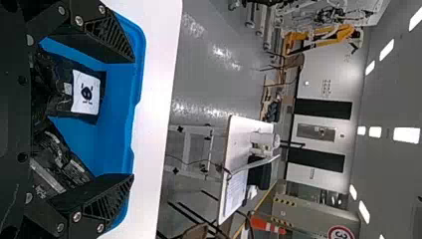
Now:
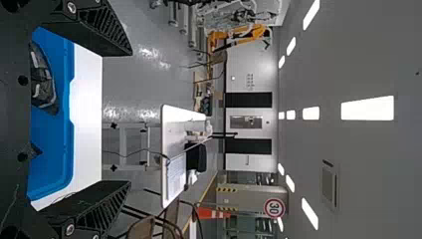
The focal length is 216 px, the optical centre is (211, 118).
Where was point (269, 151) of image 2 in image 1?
[340, 169]
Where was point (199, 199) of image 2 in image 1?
[254, 207]
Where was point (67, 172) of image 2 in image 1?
[121, 209]
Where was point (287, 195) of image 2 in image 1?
[358, 225]
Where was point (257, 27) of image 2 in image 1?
[344, 28]
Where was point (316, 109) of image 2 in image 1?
[416, 130]
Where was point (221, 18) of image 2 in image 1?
[302, 18]
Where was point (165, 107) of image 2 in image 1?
[233, 118]
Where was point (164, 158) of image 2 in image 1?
[226, 173]
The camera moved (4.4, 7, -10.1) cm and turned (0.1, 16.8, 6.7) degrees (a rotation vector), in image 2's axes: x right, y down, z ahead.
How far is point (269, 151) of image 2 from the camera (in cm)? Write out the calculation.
Match in image 1: (340, 169)
Lens distortion: small
Without the rotation = (340, 169) rotated by (-0.1, -16.8, -6.7) degrees = (269, 153)
Disparity in y = 153 - 151 = 2 px, too small to triangulate
Estimated depth ≈ 933.4 cm
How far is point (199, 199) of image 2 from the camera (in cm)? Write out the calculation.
Match in image 1: (254, 207)
Lens distortion: small
Without the rotation = (254, 207) rotated by (-0.1, -16.8, -6.7) degrees = (200, 204)
Disparity in y = 204 - 199 = 5 px, too small to triangulate
Estimated depth ≈ 572.0 cm
